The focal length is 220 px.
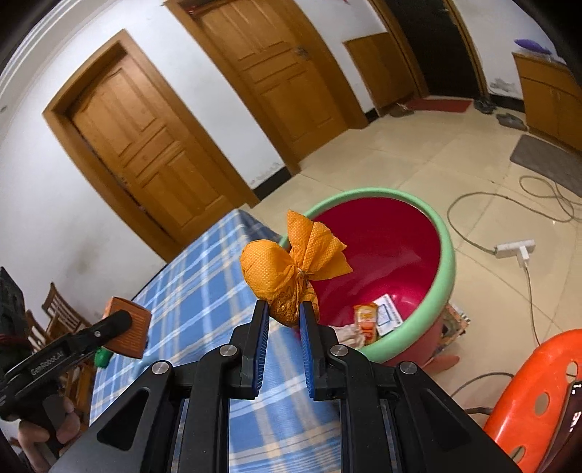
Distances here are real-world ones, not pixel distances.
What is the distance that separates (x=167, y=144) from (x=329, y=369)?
2036mm

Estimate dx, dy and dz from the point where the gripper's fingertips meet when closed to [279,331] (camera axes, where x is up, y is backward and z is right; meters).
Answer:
(-0.042, -0.074, -0.007)

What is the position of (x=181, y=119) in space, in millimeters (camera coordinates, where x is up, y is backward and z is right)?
(1072, -1486, -867)

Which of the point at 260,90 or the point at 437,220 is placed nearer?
the point at 437,220

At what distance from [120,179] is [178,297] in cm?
191.7

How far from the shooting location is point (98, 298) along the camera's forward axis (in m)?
1.655

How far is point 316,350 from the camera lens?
0.252ft

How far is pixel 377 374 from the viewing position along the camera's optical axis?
66mm

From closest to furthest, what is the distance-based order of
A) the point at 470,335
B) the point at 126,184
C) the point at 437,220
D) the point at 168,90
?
the point at 437,220
the point at 470,335
the point at 168,90
the point at 126,184

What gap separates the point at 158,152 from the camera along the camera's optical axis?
1.579 m

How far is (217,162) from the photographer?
1615mm

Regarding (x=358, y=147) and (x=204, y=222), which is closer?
(x=358, y=147)

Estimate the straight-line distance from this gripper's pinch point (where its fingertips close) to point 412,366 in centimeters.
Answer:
8.0

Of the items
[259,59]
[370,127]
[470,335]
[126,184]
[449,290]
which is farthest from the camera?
[370,127]

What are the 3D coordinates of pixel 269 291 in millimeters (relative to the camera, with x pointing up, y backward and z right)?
(-22, -114, -8)

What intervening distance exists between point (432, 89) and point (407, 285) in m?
2.734

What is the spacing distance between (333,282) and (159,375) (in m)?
0.366

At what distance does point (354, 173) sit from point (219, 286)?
4.468ft

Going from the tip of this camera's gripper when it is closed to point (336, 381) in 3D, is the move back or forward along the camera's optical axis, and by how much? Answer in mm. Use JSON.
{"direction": "back", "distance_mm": 64}

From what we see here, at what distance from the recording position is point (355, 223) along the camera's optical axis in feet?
1.106

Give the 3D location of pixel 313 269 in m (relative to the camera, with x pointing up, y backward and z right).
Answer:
(-0.012, -0.126, 0.015)

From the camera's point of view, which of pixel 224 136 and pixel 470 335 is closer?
pixel 470 335

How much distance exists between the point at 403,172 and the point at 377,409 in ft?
4.527

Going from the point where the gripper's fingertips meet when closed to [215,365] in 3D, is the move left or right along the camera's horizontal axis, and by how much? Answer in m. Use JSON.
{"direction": "left", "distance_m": 0.025}

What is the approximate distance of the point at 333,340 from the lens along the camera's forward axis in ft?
0.281

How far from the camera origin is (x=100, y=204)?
1.339 meters

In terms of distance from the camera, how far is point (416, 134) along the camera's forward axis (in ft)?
4.439
